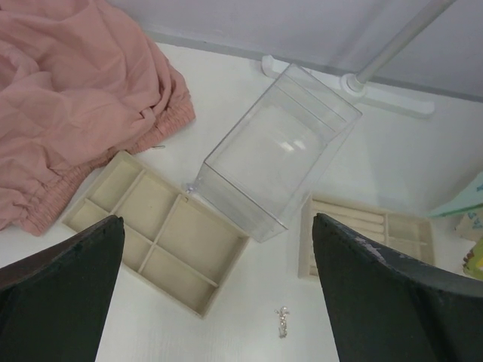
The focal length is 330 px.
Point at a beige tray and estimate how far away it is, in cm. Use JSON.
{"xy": [186, 244], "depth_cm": 46.7}
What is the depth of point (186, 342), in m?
0.427
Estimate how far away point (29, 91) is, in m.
0.374
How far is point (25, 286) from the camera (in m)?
0.074
